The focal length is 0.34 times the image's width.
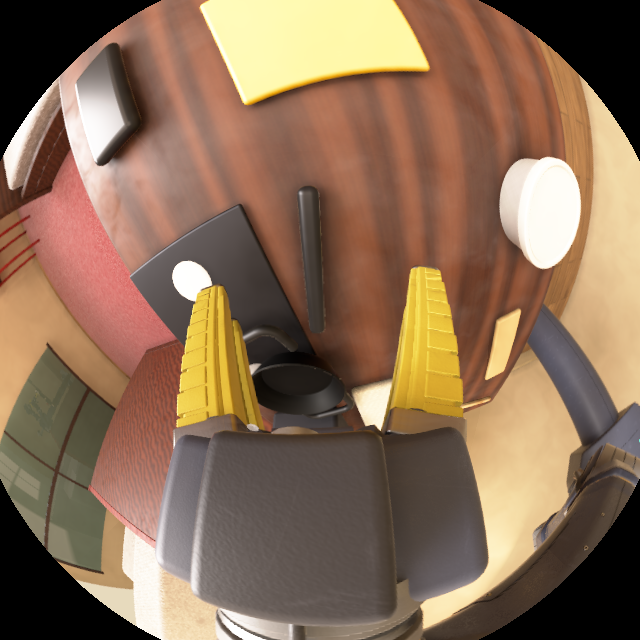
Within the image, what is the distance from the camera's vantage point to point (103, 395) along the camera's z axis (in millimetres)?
1387

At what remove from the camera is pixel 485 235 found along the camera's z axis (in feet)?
0.475

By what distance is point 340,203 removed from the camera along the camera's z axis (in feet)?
0.449

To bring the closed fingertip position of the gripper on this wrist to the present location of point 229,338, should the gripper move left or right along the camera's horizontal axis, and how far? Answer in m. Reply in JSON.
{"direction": "left", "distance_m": 0.043}

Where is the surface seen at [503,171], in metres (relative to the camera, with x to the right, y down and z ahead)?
(0.156, -0.126, 0.103)

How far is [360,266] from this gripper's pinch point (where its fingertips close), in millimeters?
51

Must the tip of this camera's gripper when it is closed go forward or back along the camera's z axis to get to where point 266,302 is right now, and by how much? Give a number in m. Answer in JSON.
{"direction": "forward", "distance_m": 0.040}

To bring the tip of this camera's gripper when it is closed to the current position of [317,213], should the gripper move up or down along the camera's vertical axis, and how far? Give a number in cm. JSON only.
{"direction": "up", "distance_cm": 5.6}

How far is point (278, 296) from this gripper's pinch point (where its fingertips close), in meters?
0.050

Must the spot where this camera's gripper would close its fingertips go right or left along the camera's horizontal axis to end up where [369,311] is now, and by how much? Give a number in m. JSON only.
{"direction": "right", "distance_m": 0.048}

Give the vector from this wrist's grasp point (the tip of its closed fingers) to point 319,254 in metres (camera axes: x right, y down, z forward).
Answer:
(0.001, -0.033, 0.004)

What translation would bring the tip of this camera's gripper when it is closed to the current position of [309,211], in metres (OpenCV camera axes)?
(-0.005, -0.056, -0.018)

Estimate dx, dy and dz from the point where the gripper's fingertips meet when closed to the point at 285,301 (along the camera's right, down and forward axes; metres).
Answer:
(-0.029, -0.002, 0.039)

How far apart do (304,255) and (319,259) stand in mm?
11

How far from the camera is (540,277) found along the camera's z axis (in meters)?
0.167

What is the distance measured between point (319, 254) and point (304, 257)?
0.44 inches

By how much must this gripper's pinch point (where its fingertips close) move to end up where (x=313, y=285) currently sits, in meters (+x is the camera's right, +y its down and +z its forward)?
(-0.004, -0.012, 0.019)

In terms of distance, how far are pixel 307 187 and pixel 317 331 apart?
0.123m

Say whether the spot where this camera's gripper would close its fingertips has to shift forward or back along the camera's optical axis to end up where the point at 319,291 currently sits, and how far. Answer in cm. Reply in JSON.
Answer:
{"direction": "forward", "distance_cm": 2.4}

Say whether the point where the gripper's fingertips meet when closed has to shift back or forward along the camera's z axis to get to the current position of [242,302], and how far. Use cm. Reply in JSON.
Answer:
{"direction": "forward", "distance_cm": 3.9}
